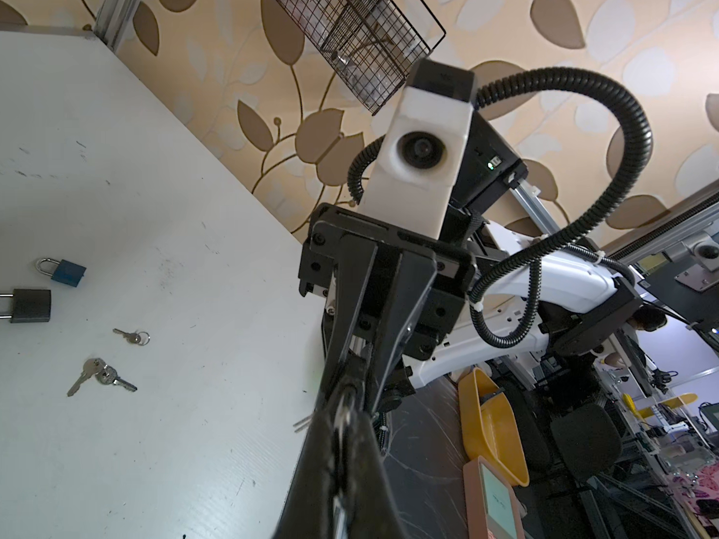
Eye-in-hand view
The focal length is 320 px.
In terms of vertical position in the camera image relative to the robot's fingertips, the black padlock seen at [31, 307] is further up.
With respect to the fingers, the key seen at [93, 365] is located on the left.
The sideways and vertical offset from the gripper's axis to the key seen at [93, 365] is 10.2 inches left and 6.7 inches down.
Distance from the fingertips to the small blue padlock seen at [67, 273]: 16.1 inches.
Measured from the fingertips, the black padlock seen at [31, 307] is 15.1 inches away.
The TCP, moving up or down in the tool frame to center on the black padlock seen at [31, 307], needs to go 4.2 inches down.
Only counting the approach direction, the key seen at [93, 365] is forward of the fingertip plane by 7.6 inches.
